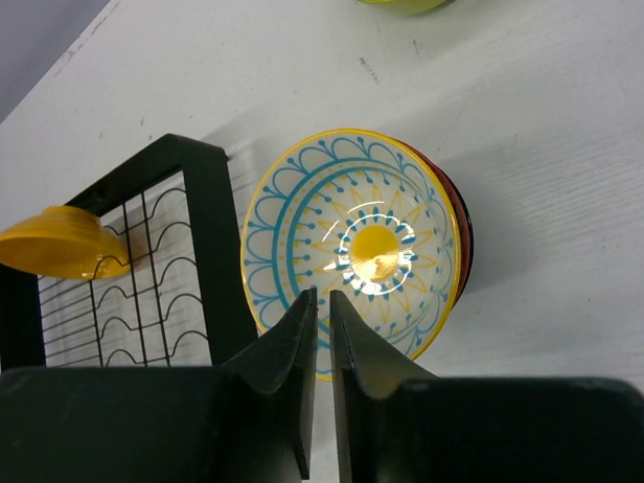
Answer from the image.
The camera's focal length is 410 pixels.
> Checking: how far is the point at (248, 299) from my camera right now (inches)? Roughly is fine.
~9 in.
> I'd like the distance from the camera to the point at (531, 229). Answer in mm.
~243 mm.
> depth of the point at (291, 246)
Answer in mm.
~243 mm.
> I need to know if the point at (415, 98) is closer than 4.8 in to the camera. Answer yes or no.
No.
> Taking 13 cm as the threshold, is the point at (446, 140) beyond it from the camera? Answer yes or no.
Yes.
